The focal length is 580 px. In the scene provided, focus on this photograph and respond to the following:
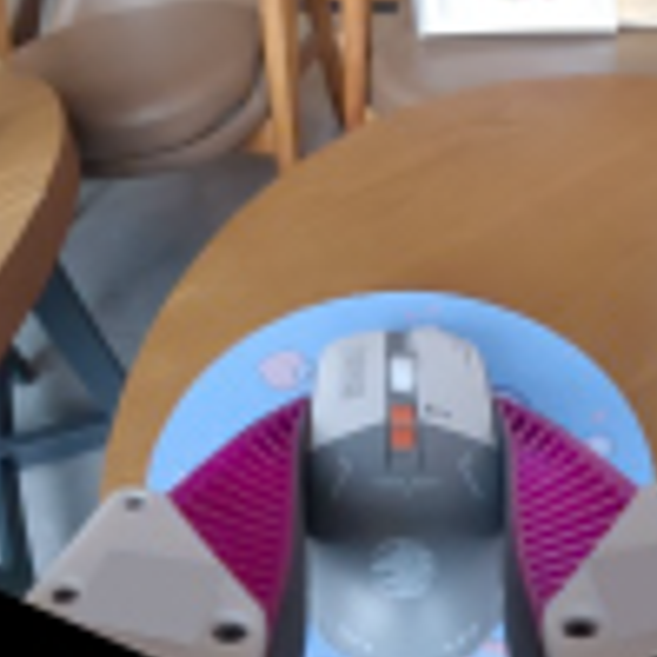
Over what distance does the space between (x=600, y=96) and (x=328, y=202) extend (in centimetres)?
23.7

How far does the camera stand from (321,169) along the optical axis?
0.361 metres

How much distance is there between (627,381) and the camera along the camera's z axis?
240 millimetres

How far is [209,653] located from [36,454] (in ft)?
2.539

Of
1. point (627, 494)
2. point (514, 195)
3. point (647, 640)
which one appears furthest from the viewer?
point (514, 195)

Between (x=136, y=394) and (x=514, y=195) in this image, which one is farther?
(x=514, y=195)

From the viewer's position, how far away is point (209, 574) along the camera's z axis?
0.304ft

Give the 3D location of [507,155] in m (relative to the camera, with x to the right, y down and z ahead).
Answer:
(0.116, -0.110, 0.352)

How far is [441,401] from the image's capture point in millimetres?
144

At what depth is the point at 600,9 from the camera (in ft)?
2.104

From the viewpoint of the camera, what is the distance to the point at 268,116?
2.526ft

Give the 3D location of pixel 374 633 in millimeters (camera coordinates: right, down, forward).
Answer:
(9, 83, 139)

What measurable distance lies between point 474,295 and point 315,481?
174 mm

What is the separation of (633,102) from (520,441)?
36.4cm

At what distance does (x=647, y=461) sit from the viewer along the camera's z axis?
0.213m

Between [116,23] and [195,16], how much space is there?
0.161m

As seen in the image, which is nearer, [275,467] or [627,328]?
[275,467]

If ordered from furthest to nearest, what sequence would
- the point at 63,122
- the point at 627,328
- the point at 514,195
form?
the point at 63,122 → the point at 514,195 → the point at 627,328

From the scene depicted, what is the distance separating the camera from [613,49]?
61.9 centimetres

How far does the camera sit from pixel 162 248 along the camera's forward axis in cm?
117.2

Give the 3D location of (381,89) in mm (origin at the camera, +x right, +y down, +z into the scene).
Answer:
(58, -270, 620)

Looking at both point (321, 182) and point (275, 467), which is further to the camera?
point (321, 182)

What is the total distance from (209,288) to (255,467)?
18.9 cm
